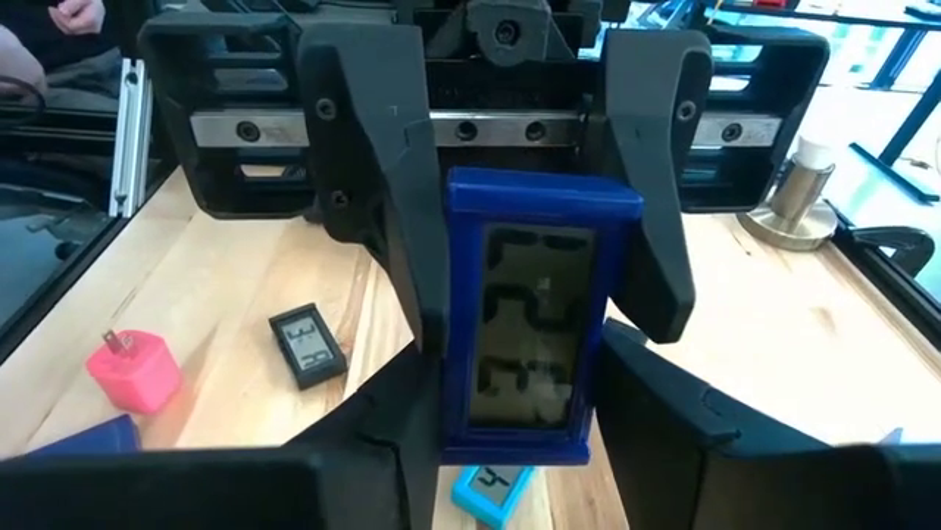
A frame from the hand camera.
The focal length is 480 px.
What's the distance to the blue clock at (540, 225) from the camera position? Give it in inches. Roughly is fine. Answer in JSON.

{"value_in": 3}

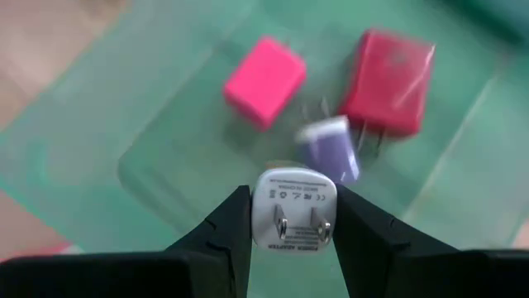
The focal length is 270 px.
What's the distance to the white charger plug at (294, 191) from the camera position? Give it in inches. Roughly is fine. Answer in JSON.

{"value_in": 3}

